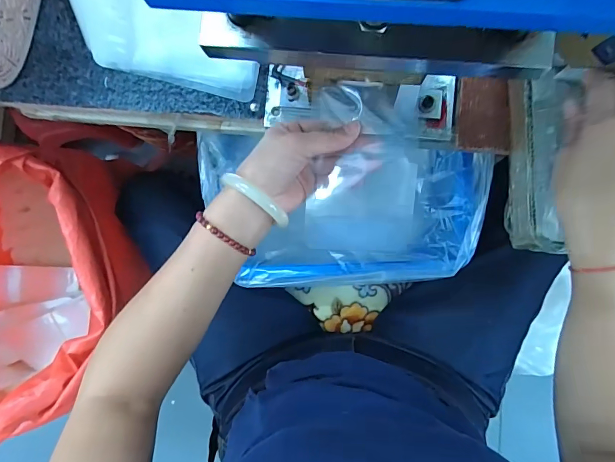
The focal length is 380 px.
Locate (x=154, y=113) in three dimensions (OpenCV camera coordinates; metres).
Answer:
(-0.169, -0.129, 0.423)

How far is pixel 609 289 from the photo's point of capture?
300mm

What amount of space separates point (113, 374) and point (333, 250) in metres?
0.34

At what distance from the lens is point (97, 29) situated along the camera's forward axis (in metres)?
0.40

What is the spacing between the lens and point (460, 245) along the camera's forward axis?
0.52 m

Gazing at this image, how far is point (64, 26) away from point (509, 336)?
67.5 centimetres

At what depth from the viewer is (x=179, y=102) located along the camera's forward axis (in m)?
0.42

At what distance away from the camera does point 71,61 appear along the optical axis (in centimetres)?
42.1

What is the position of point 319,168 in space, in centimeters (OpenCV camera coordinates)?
(1.2, -6.1, 37.3)

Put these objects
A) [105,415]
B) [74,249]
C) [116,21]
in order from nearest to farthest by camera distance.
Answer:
[105,415], [116,21], [74,249]

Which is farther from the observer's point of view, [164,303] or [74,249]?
[74,249]

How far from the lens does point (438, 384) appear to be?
18.44 inches

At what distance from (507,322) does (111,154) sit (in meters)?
1.06

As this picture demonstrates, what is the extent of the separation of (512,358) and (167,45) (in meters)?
0.59

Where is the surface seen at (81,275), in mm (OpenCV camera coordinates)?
(-306, 61, 518)

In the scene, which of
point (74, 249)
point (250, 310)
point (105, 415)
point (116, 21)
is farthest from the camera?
point (250, 310)

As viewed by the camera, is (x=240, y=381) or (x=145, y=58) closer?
(x=145, y=58)

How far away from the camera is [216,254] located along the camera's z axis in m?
0.33

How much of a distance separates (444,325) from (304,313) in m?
0.21

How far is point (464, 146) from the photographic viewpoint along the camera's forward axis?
403 mm

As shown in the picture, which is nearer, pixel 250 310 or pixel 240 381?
pixel 240 381

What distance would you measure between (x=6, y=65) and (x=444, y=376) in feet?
2.05

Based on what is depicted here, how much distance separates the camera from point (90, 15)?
0.39 m
